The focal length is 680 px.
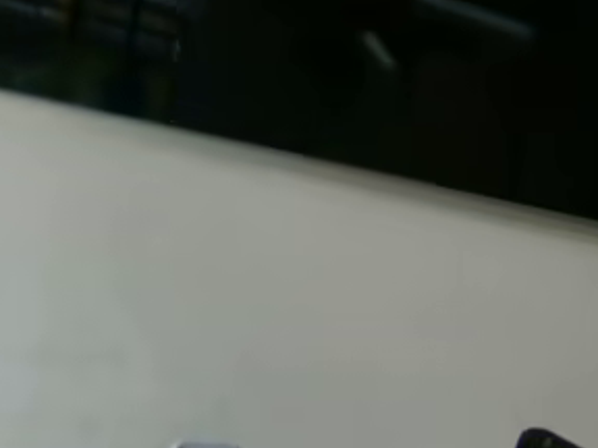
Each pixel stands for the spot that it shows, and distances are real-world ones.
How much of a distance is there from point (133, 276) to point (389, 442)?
0.348 meters

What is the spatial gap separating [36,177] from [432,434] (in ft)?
1.710

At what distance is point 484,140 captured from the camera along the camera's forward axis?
0.789 m

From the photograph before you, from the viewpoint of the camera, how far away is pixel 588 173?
0.853m

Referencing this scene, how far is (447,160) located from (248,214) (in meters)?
0.239

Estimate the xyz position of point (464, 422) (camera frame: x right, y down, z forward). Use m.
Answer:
(0.184, 0.227, 0.811)

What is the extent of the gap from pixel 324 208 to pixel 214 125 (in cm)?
14.3

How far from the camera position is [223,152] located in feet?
2.151

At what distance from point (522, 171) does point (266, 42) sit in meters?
0.335

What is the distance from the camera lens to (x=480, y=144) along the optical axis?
789 millimetres

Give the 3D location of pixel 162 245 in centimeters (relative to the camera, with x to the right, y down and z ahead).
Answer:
(-13.1, 2.1, 63.9)

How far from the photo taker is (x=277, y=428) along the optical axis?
0.711 meters

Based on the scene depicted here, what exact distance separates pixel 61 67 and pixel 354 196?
0.321m

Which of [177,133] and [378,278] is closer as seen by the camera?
[177,133]

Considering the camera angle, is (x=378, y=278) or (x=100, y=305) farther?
(x=378, y=278)

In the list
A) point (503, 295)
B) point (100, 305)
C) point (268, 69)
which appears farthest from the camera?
point (503, 295)

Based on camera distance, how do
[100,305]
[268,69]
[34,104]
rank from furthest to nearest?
[268,69], [100,305], [34,104]

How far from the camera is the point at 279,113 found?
0.686 m

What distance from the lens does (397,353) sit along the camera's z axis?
2.507 ft

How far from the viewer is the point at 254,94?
2.210ft

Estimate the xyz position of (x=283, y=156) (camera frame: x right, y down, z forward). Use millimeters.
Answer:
(-18, -68, 687)

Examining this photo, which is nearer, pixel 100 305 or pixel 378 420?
pixel 100 305

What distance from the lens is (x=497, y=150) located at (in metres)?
0.798
